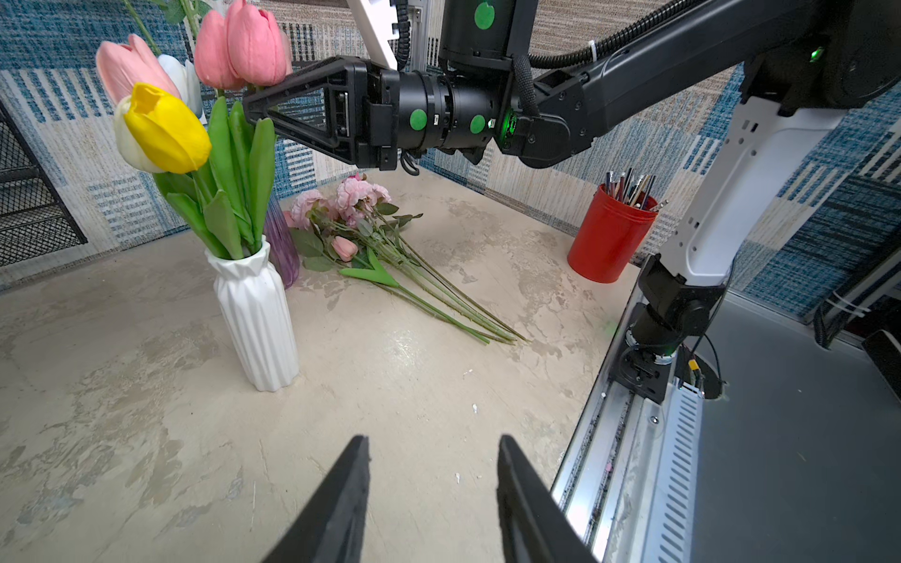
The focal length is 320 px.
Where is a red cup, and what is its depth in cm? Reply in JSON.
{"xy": [614, 227], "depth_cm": 56.9}
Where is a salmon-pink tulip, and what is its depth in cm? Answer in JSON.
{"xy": [126, 63], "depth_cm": 18.3}
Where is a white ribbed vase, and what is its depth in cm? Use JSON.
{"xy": [248, 286], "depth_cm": 29.3}
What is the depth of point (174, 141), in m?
0.17
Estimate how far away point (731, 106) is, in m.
0.56
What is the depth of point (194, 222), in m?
0.24
